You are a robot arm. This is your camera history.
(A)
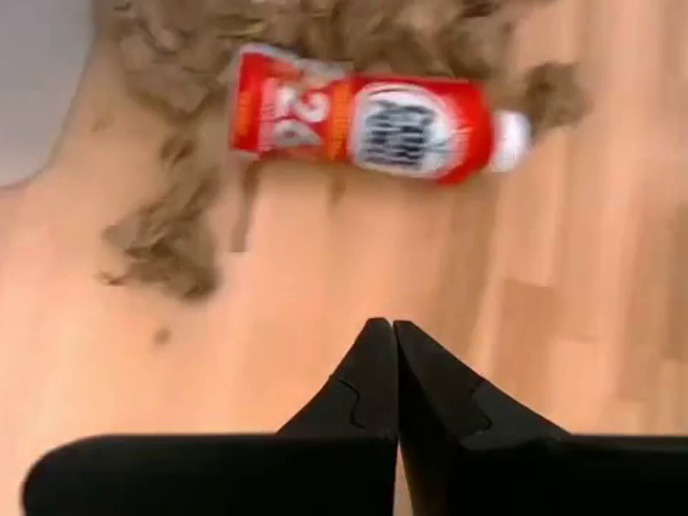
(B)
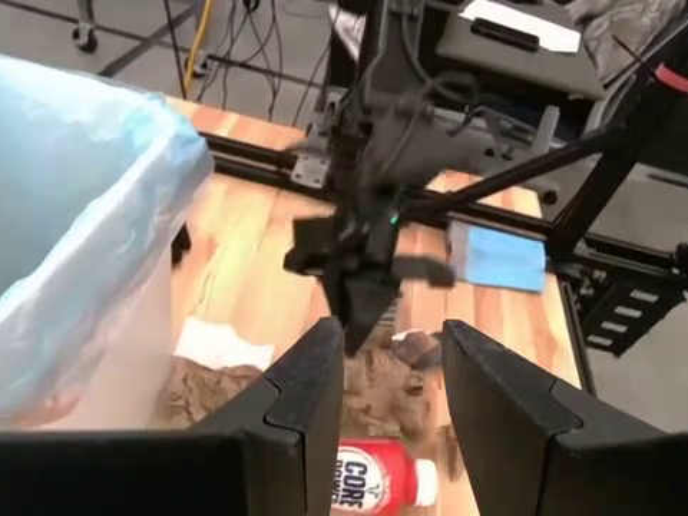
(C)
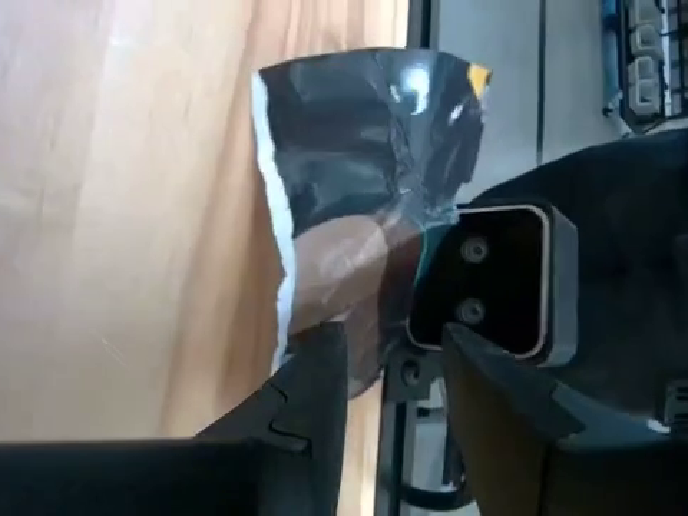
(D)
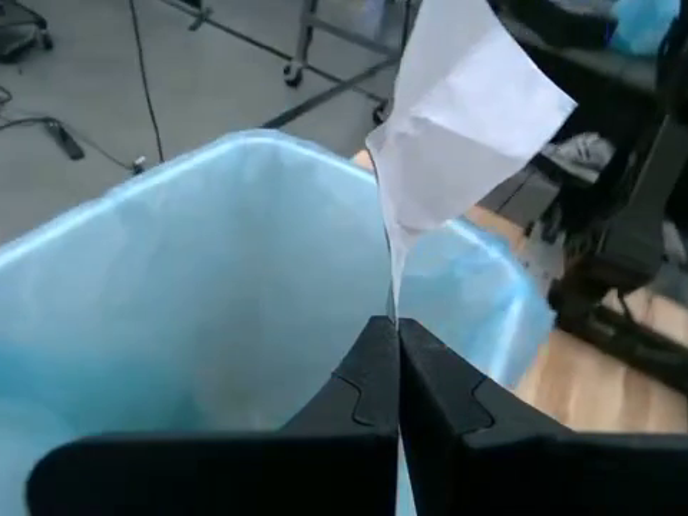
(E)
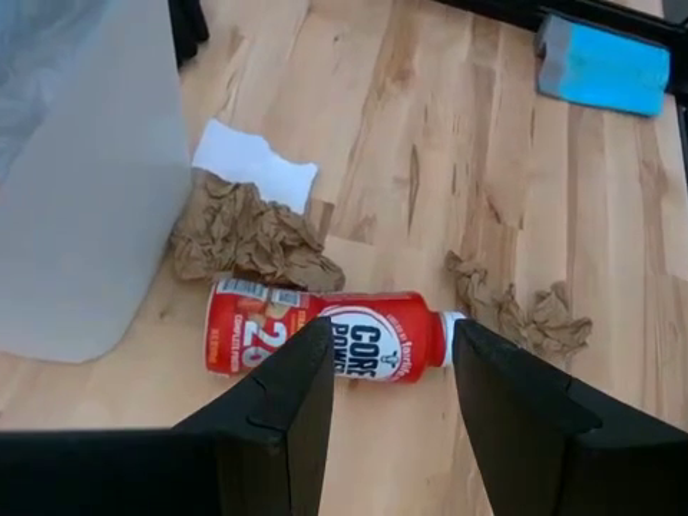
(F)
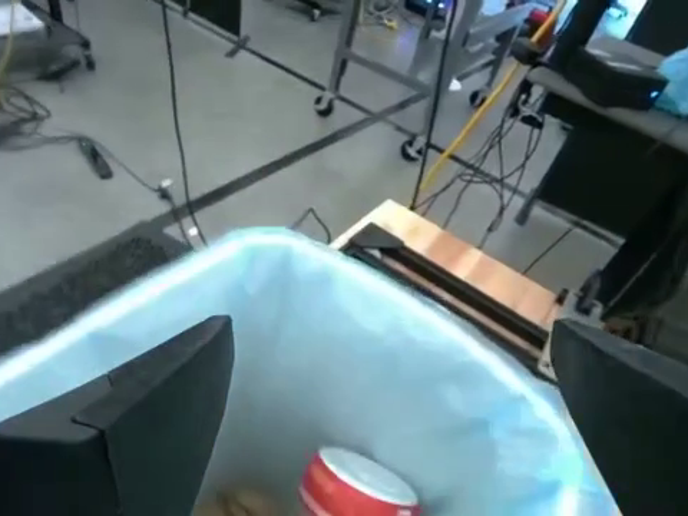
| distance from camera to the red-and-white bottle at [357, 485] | 23.8 cm |
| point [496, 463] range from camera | 18.9 cm |
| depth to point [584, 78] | 74.9 cm |
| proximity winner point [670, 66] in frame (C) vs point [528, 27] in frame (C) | Point [528, 27] in frame (C) |
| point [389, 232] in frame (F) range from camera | 73.9 cm |
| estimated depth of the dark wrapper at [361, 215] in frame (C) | 12.5 cm |
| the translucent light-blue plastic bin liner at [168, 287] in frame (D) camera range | 25.3 cm |
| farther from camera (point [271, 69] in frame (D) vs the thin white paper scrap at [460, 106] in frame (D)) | Point [271, 69] in frame (D) |
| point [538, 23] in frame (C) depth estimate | 221.2 cm |
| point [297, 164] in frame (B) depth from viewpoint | 76.2 cm |
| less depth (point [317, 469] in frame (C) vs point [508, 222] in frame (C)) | Point [317, 469] in frame (C) |
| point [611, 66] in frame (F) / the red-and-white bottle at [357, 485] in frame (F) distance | 74.7 cm |
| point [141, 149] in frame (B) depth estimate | 31.8 cm |
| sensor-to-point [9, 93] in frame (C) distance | 9.0 cm |
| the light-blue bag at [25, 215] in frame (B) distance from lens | 37.4 cm |
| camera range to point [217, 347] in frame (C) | 12.1 cm |
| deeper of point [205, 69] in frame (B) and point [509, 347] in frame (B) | Point [205, 69] in frame (B) |
